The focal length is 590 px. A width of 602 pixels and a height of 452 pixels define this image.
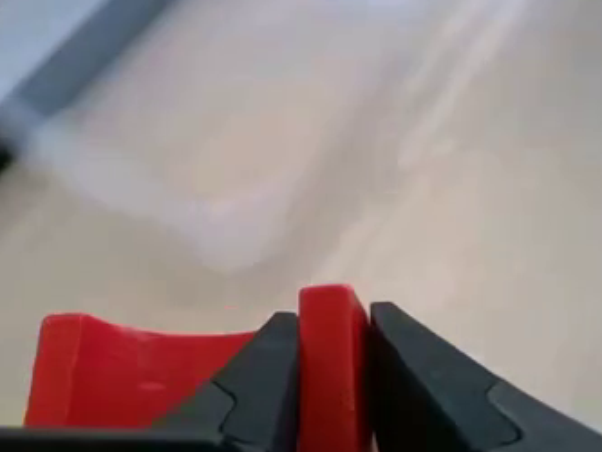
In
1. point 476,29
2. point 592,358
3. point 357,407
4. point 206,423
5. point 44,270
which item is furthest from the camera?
point 476,29

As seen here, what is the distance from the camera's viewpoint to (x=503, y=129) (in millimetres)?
295

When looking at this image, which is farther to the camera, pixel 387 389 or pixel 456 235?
pixel 456 235

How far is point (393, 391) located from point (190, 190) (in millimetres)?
214

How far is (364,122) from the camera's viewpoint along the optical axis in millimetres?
298

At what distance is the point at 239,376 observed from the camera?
0.073m

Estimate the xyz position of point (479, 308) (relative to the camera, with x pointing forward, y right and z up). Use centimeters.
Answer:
(25.6, 7.6, -3.5)

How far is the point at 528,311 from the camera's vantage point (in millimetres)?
255

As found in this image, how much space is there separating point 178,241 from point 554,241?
170 millimetres

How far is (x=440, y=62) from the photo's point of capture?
0.314 meters

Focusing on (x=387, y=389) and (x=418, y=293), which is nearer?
(x=387, y=389)

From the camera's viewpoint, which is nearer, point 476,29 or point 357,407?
point 357,407

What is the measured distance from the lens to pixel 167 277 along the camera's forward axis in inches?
10.44

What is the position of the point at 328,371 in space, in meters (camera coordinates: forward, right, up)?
(0.085, 0.004, -0.021)

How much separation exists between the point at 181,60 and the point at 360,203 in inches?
5.06

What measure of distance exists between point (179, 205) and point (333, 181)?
75mm

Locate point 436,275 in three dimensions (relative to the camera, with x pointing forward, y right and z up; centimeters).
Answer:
(26.3, 5.9, -2.2)

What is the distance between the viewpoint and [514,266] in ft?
0.866

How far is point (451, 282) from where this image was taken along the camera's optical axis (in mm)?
261

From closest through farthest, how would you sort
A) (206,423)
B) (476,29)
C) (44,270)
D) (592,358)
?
1. (206,423)
2. (592,358)
3. (44,270)
4. (476,29)

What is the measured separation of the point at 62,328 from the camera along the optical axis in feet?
0.330

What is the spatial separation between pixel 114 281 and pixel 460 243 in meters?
0.158

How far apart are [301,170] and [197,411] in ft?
0.749
